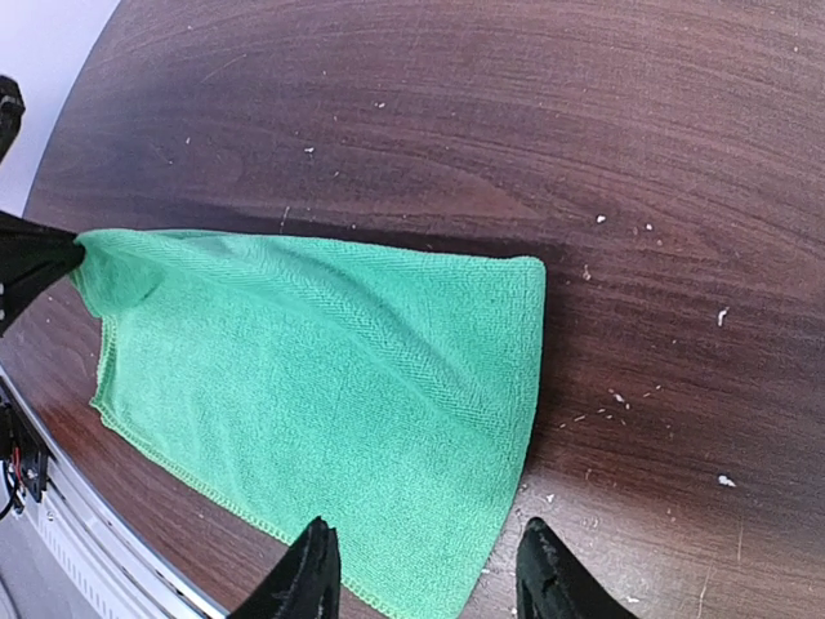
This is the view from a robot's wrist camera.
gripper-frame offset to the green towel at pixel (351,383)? Left 1.3 in; down 0.9 in; forward 4.0 in.
